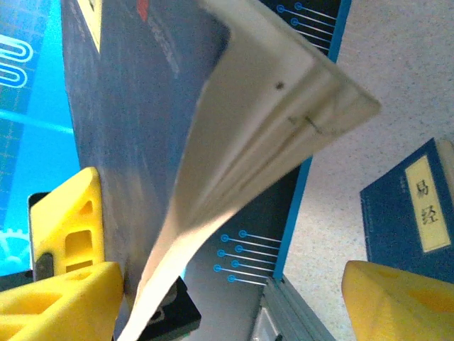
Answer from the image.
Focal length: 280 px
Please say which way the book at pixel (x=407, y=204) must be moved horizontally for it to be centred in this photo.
Left
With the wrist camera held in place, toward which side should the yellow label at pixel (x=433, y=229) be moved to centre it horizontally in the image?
Left
